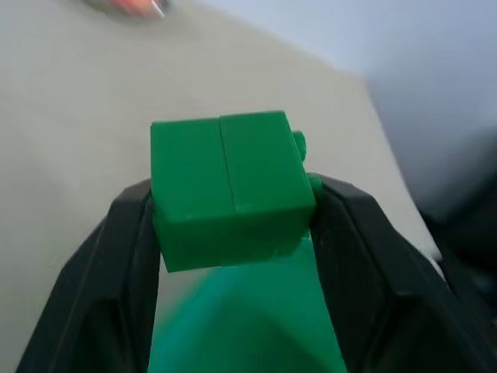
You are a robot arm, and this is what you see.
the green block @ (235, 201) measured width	3.8 cm
